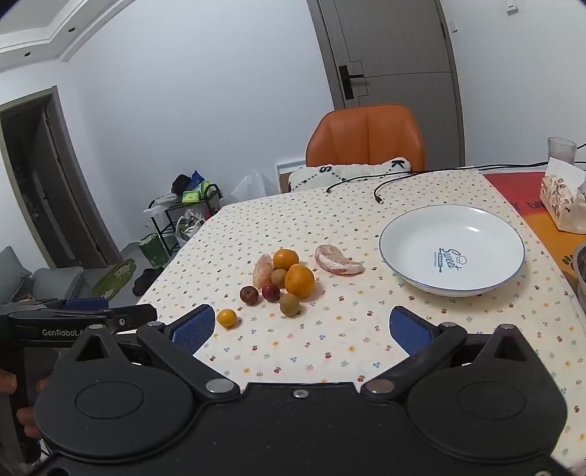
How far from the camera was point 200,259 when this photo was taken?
52.1 cm

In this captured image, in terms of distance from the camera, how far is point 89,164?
6.701 ft

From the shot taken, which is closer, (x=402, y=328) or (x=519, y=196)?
(x=402, y=328)

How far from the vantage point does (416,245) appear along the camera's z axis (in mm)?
381

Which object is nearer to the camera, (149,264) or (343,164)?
(343,164)

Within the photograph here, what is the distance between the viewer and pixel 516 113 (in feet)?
2.76

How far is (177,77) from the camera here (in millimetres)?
1622

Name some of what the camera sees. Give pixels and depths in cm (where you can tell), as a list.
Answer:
- white plate (403, 227): 39.5 cm
- small yellow kumquat (226, 318): 33.6 cm
- tissue box (562, 200)

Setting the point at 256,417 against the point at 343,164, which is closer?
the point at 256,417

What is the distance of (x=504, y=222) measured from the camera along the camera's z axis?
1.044ft

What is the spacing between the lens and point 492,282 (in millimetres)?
269

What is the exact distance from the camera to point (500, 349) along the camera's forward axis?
0.221ft

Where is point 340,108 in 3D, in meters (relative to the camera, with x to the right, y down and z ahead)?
(0.256, -0.879, 1.631)

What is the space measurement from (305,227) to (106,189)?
266.0 cm

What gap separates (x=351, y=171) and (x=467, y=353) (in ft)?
3.03

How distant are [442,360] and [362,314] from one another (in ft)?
0.81

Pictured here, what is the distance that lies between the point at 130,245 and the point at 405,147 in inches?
109.61

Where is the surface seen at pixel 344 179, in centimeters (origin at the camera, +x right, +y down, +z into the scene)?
(15.4, -22.4, 95.3)
